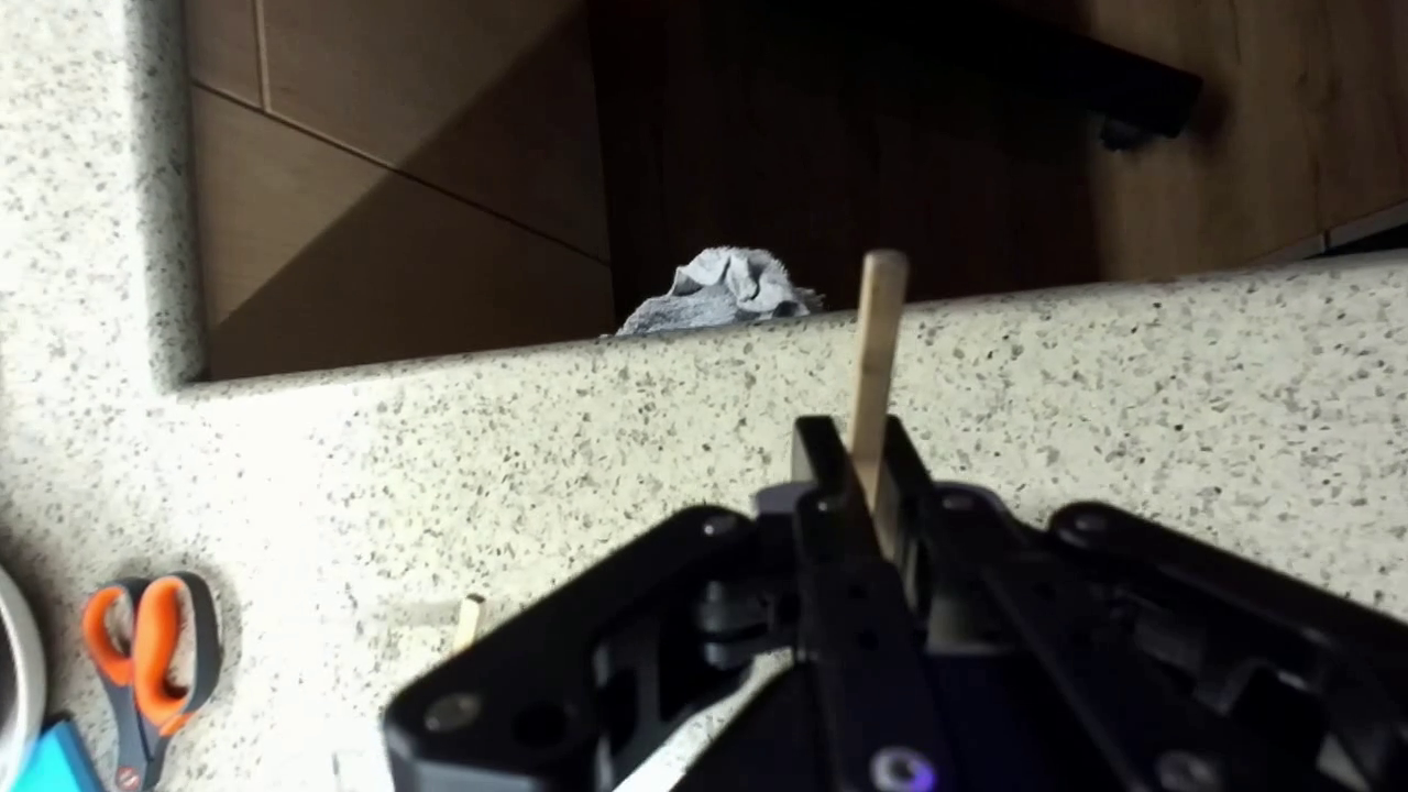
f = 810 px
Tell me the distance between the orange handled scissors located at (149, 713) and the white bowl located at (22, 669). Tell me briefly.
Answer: Roughly 6.3 centimetres.
